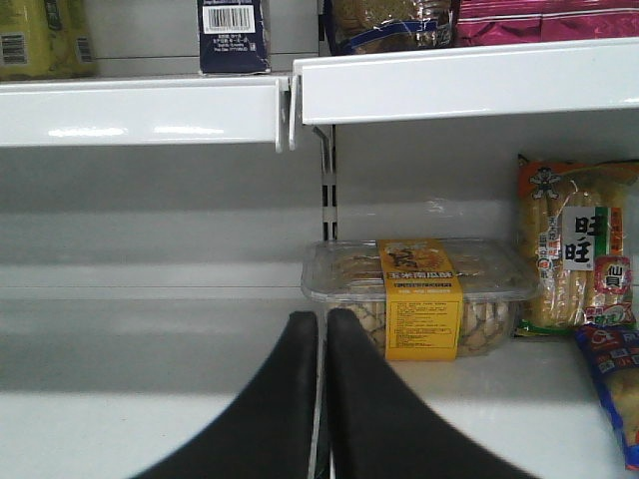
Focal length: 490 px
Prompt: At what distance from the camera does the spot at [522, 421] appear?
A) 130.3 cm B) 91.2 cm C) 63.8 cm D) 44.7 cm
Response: D

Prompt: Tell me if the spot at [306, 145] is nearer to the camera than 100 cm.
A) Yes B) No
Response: A

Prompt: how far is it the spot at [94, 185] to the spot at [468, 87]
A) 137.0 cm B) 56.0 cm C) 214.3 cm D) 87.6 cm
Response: B

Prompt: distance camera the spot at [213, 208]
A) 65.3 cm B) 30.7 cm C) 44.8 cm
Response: A

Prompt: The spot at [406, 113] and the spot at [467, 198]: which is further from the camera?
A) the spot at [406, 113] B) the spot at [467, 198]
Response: B

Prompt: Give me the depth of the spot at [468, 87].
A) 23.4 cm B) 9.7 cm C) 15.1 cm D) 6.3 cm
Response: A

